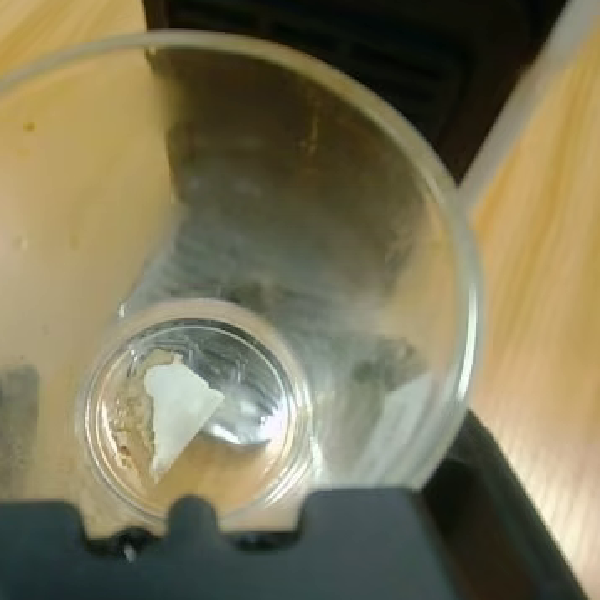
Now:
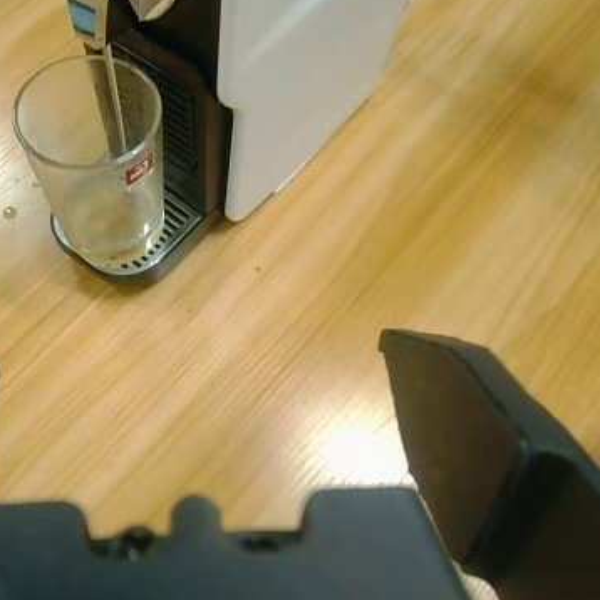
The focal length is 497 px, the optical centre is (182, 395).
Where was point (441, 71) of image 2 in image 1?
[599, 3]
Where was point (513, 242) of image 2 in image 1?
out of view
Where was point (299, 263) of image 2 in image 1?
[543, 338]
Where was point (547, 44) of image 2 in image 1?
out of view
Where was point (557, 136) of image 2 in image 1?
out of view
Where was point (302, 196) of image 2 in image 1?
[496, 222]
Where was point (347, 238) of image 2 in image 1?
out of view
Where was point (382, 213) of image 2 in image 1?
out of view
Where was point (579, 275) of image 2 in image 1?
out of view
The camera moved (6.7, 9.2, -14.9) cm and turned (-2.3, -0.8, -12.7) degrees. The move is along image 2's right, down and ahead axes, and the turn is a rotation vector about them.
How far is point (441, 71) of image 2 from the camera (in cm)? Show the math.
Same point in image 1: (599, 3)
Lens distortion: too large to triangulate
Depth by eye ~ 40.0 cm
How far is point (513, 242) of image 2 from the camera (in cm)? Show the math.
Same point in image 1: out of view, so can't triangulate
Depth by eye ~ 34.7 cm
